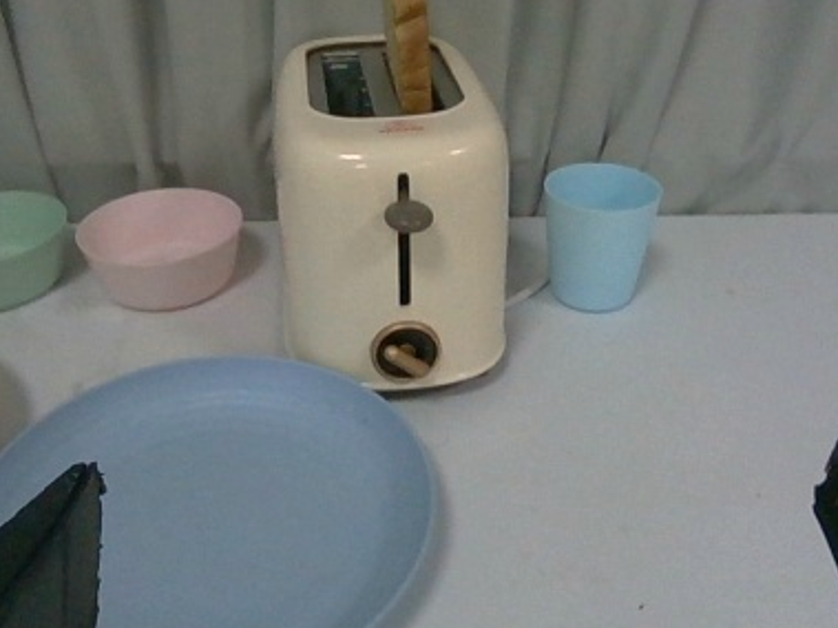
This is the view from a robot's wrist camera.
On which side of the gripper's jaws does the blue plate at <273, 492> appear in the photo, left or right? left
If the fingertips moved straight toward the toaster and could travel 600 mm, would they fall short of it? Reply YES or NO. NO.
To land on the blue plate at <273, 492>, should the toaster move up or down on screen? down
